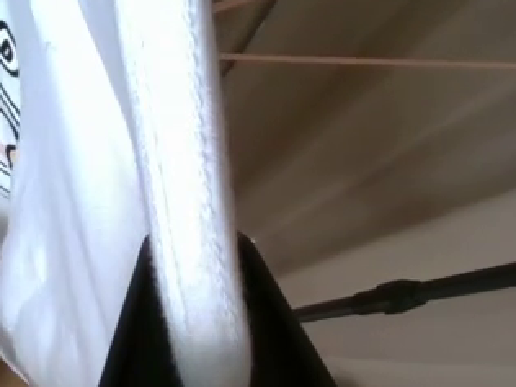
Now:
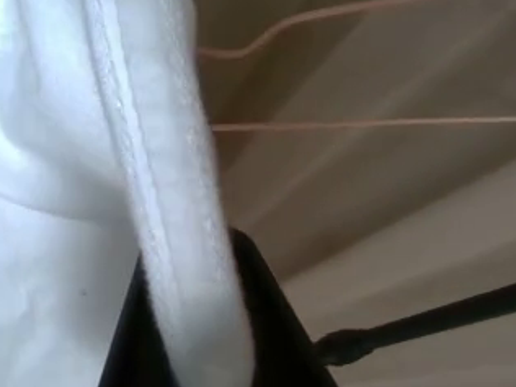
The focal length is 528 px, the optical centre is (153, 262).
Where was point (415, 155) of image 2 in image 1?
out of view
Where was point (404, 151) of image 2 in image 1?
out of view
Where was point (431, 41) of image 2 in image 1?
out of view
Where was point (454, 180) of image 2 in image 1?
out of view
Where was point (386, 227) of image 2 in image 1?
[485, 200]
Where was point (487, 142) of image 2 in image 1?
out of view
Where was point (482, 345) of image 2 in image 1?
out of view
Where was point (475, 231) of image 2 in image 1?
out of view
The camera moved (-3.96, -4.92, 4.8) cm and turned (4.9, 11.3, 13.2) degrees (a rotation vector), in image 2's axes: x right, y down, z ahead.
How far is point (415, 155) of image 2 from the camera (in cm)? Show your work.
Match in image 1: out of view, so can't triangulate
Estimated depth ≈ 56.9 cm
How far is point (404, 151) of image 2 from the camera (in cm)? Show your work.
Match in image 1: out of view, so can't triangulate
Estimated depth ≈ 57.6 cm
